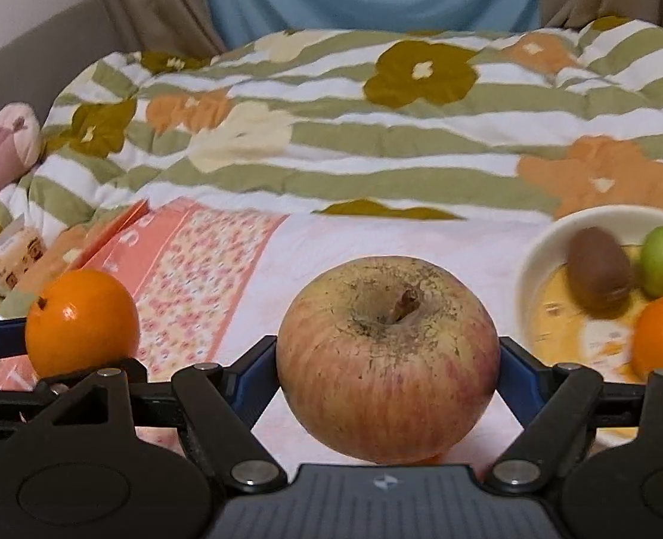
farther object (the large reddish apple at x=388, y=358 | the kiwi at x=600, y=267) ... The kiwi.
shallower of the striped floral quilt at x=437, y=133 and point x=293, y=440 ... Point x=293, y=440.
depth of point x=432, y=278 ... 13cm.
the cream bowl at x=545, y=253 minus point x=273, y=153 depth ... -55cm.
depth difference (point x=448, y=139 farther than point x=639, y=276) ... 48cm.
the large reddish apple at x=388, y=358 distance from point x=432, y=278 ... 3cm.
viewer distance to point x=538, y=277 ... 28cm.
